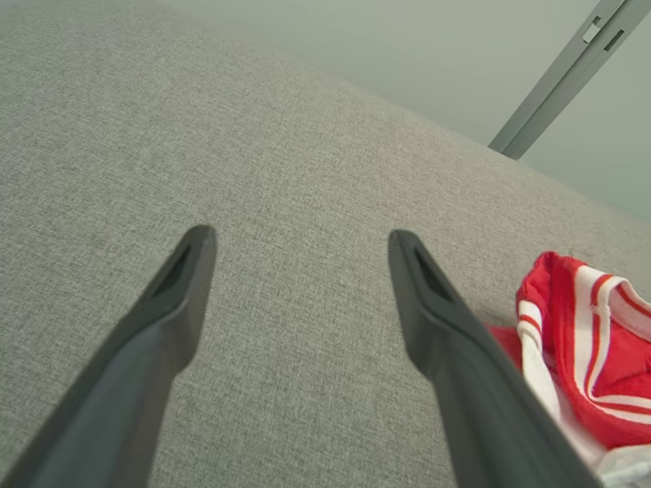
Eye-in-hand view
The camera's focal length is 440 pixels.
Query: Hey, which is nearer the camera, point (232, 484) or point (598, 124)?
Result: Point (232, 484).
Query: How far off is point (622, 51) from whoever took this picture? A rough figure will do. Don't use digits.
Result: Sixty-five centimetres.
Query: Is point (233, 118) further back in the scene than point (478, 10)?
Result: No.
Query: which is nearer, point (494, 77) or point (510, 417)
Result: Point (510, 417).
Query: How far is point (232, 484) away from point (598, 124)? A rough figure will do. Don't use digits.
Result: Seventy-nine centimetres.
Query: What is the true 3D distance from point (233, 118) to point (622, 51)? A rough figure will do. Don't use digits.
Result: Sixty-four centimetres.
